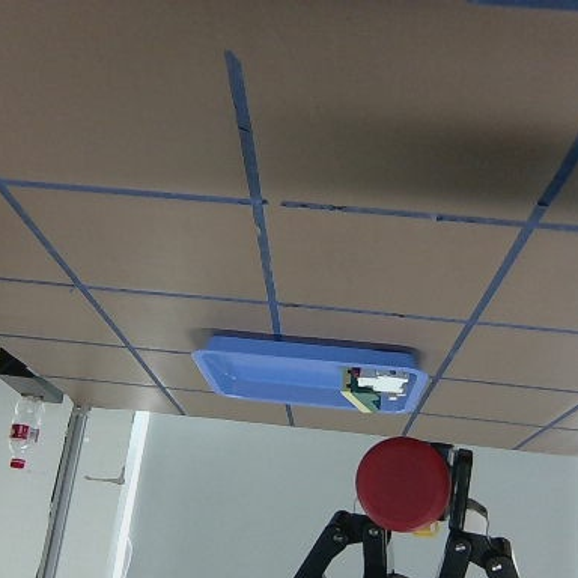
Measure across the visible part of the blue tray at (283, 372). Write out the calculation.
Physical span ~ 32.9 cm
Opposite edges: (198, 363), (424, 385)
Apparent span = sqrt((424 - 198)**2 + (385 - 363)**2) = 227 px
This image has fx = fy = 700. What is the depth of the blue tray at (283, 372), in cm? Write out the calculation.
Distance = focal length * physical span / apparent span = 700 * 32.9 / 227 = 101.5 cm
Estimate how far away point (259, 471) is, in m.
2.583
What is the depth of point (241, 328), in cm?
94.8
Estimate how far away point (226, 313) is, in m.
0.897
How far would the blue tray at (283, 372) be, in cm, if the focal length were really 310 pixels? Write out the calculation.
Distance = focal length * physical span / apparent span = 310 * 32.9 / 227 = 44.9 cm
